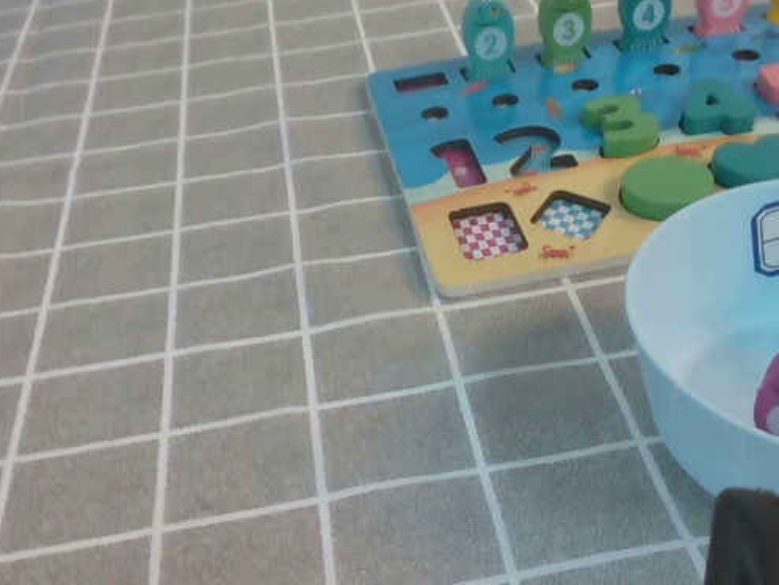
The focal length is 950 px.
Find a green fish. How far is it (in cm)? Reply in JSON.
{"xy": [565, 8], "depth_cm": 44.3}
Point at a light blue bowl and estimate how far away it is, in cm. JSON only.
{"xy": [750, 275], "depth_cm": 30.5}
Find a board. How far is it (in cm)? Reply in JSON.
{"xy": [510, 182], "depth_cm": 38.5}
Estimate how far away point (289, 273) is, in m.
0.361
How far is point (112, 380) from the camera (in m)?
0.326
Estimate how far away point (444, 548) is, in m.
0.260
